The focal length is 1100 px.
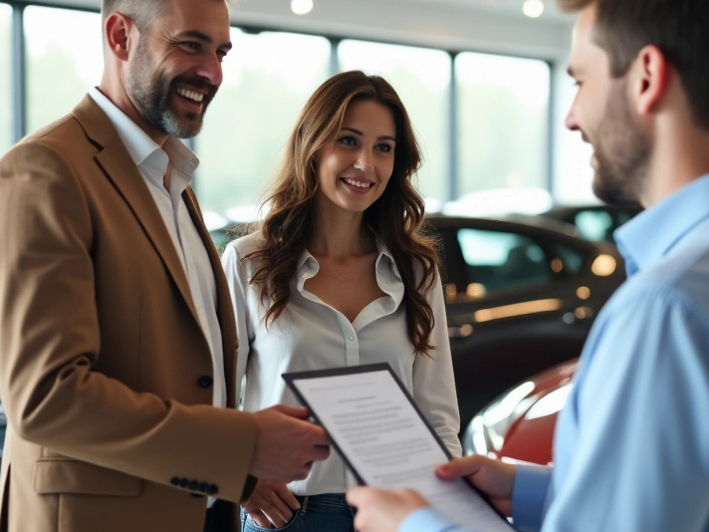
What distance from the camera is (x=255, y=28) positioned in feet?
36.4

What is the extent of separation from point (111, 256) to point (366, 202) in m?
0.78

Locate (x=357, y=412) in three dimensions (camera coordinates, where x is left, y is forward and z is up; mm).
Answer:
(-5, 1398, -187)

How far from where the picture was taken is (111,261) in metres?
1.55

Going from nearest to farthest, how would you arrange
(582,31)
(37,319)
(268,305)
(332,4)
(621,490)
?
(621,490), (582,31), (37,319), (268,305), (332,4)

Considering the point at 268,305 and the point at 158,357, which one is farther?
the point at 268,305

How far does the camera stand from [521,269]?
5.40 metres

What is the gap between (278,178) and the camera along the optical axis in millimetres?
2330

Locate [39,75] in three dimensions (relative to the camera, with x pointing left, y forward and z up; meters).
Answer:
(2.74, 9.68, 1.66)

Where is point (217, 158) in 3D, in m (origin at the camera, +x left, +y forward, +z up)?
(1.37, 11.09, 1.07)

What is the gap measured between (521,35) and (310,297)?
11.8 m

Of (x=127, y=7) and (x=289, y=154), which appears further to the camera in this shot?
(x=289, y=154)

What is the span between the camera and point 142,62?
1752mm

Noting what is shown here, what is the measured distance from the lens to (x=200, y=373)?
1664 mm

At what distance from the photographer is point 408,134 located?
2.34 metres

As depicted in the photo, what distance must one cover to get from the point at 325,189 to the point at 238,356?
39cm

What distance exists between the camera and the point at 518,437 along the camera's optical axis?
3.18 m

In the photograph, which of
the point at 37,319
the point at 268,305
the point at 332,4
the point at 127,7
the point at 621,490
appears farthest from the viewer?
the point at 332,4

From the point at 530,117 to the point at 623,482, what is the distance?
13.5m

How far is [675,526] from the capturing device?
0.92 metres

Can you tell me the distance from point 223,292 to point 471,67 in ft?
38.6

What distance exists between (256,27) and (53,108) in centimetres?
233

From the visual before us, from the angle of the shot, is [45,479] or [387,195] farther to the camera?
[387,195]
